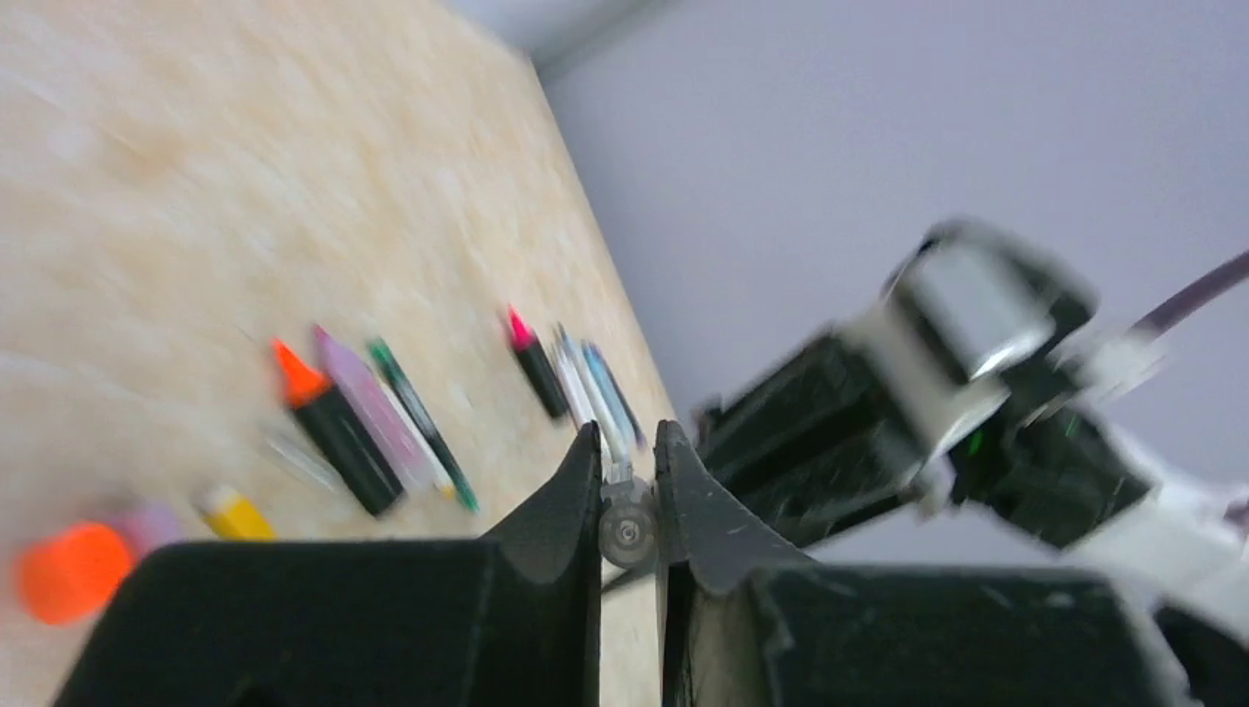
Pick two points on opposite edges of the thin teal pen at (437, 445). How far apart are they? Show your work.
Actual size ≈ 12.1 cm
Edge pixels: (371, 339), (478, 511)
Apparent size = √((478 - 371)² + (511 - 339)²) = 203 px
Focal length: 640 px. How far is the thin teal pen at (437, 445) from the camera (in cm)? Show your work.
Distance from the camera = focal length · actual size / apparent size = 640 · 12.1 / 203 = 38.1 cm
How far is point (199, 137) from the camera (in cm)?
31.9
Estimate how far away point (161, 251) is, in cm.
27.9
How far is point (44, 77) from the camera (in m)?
0.264
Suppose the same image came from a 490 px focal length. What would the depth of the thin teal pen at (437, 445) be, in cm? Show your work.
Distance from the camera = focal length · actual size / apparent size = 490 · 12.1 / 203 = 29.2 cm
